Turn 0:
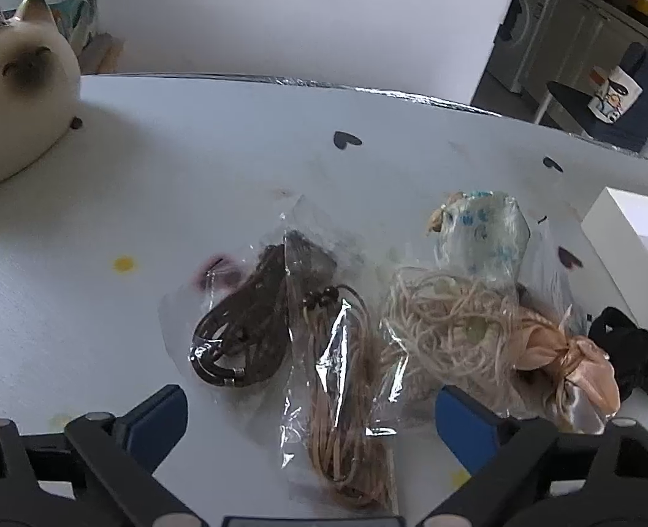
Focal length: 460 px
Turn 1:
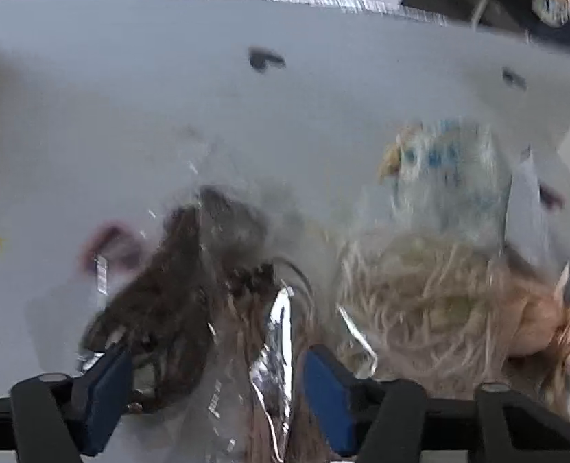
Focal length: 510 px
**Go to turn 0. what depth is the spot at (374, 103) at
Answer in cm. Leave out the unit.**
48.1

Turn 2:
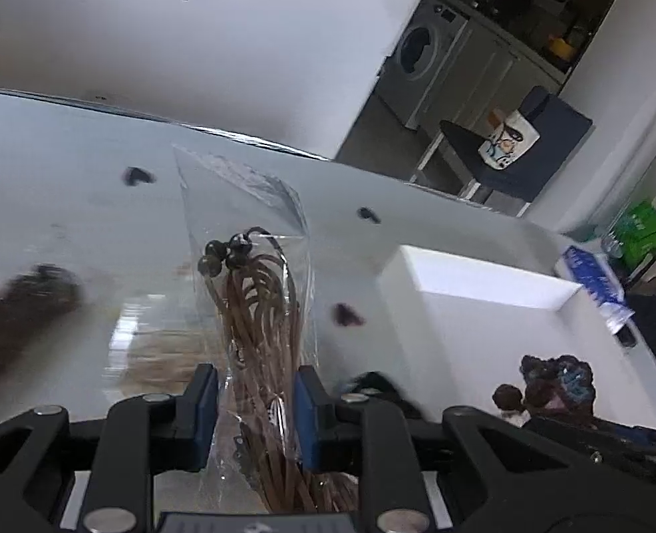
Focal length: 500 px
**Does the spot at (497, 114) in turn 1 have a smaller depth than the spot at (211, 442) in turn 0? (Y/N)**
N.

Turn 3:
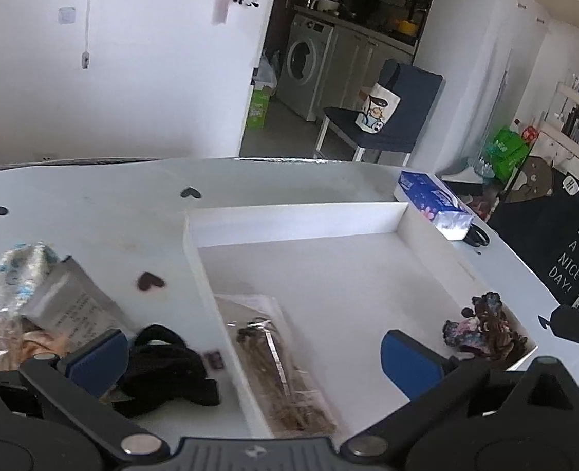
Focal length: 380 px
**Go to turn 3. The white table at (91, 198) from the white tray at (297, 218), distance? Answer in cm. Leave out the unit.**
26.4

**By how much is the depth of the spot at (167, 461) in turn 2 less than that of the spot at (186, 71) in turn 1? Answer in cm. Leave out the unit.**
23.7

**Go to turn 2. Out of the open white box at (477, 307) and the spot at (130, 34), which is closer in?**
open white box at (477, 307)

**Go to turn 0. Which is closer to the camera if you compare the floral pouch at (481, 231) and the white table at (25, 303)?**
white table

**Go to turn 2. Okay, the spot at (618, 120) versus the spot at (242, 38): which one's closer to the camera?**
spot at (242, 38)

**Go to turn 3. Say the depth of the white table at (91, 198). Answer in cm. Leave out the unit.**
44.4

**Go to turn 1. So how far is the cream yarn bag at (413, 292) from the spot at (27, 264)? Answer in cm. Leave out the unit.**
16.7

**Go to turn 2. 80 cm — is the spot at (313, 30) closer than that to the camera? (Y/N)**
N.

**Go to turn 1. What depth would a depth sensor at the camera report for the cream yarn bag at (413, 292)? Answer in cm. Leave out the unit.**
20.3

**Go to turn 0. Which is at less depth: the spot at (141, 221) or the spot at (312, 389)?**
spot at (312, 389)

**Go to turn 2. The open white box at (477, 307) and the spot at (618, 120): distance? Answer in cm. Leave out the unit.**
174.2

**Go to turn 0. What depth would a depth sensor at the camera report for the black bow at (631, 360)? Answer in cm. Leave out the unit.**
25.6

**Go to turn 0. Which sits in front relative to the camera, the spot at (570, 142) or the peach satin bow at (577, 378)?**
peach satin bow at (577, 378)

